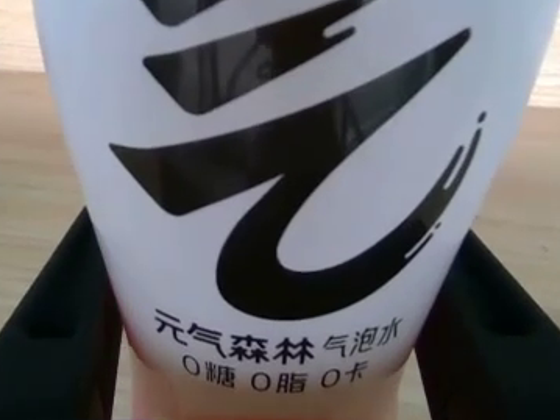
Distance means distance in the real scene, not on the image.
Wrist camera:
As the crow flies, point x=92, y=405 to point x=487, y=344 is 6.1 cm.
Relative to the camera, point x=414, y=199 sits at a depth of 6.9 cm.
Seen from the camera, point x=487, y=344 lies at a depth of 8.1 cm.
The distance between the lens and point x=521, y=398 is 7.3 cm.
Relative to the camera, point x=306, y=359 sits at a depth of 8.0 cm.
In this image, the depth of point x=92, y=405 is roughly 7.4 cm.
